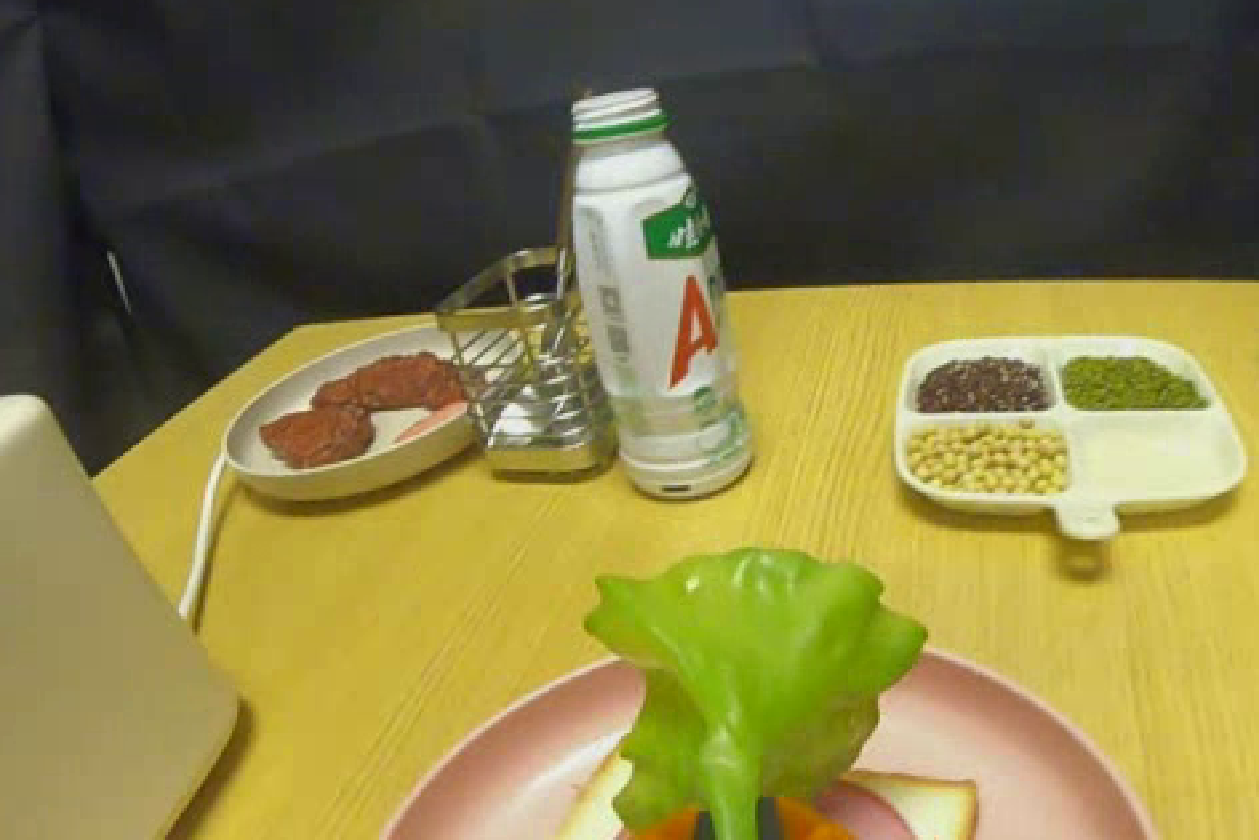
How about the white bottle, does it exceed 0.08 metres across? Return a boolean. False
